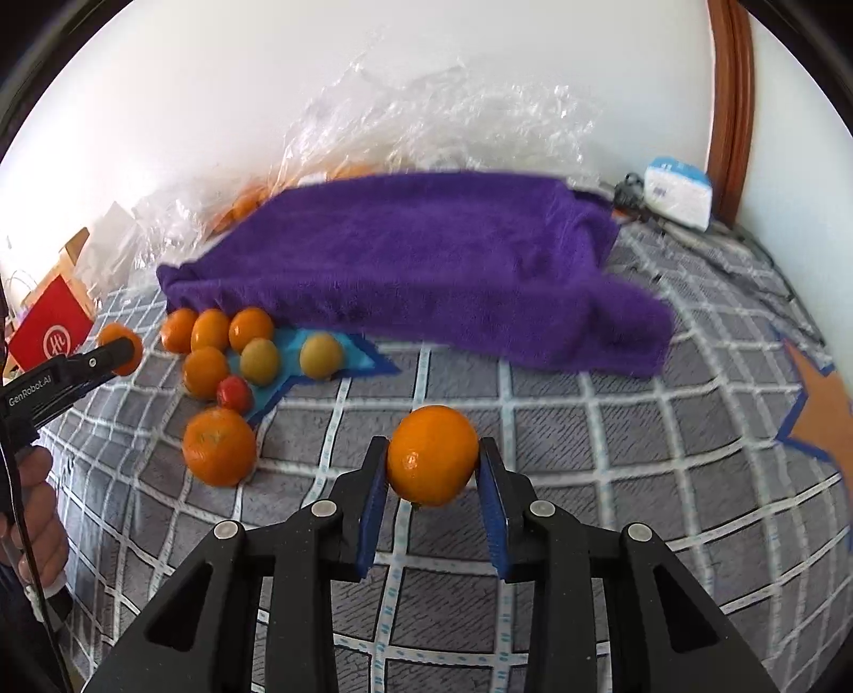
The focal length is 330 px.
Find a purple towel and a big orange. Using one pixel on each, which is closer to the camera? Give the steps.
Purple towel: pixel (487, 263), depth ≈ 22.7 cm
Big orange: pixel (433, 446), depth ≈ 9.9 cm
Comparison: 9.9 < 22.7
Closer: big orange
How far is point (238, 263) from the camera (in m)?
0.258
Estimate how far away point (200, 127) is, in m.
0.363
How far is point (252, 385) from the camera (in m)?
0.183
